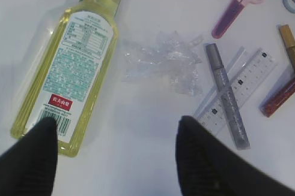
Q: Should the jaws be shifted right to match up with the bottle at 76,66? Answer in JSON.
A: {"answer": false}
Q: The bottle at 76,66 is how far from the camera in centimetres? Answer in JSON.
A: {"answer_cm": 25.6}
